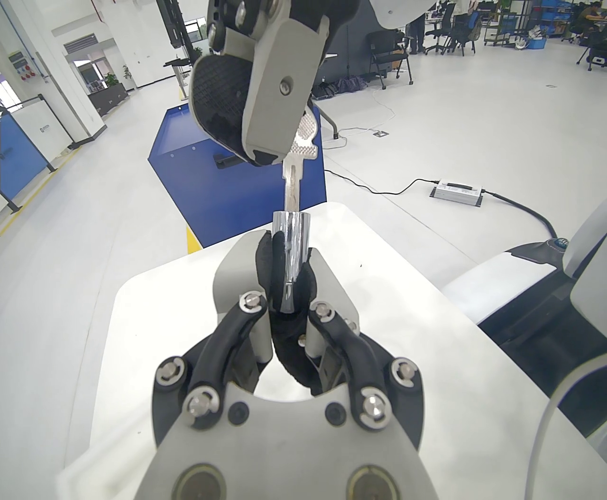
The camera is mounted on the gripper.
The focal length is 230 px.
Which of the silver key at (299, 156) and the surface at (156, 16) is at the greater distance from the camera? the surface at (156, 16)
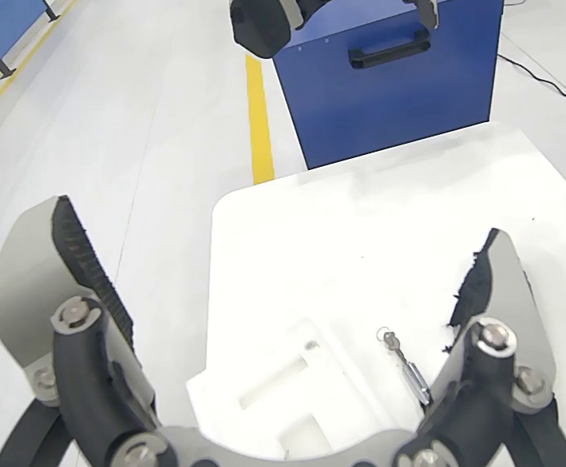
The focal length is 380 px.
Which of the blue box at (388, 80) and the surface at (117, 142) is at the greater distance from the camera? the surface at (117, 142)
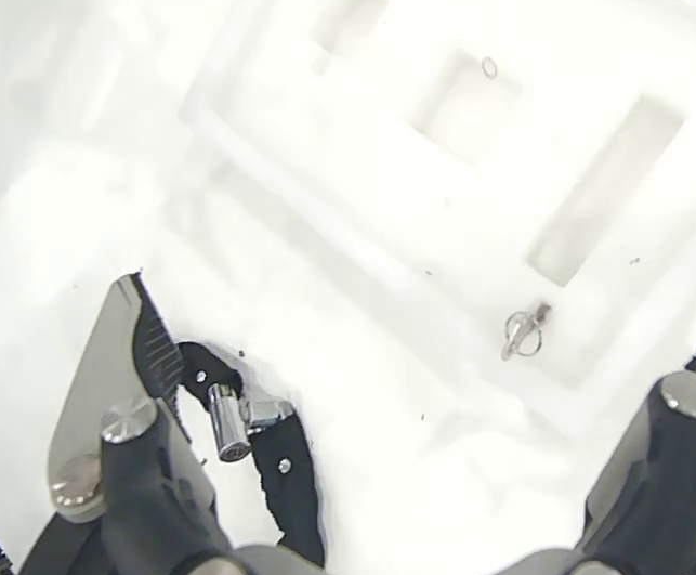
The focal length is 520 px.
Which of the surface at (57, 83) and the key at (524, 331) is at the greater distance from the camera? the surface at (57, 83)
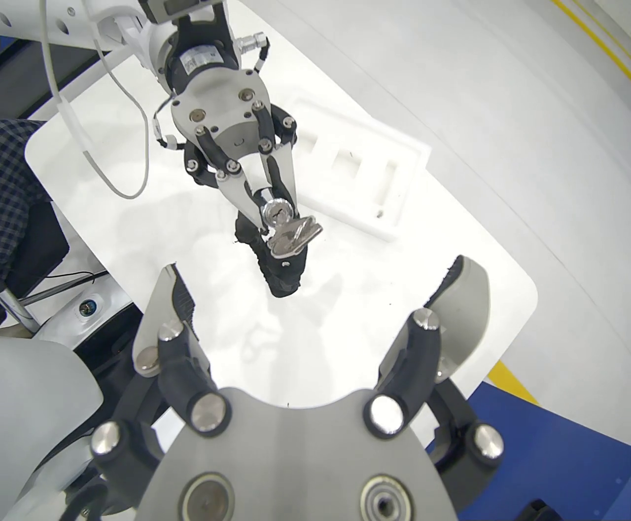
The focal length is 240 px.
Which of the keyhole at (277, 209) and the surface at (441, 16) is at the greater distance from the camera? the surface at (441, 16)
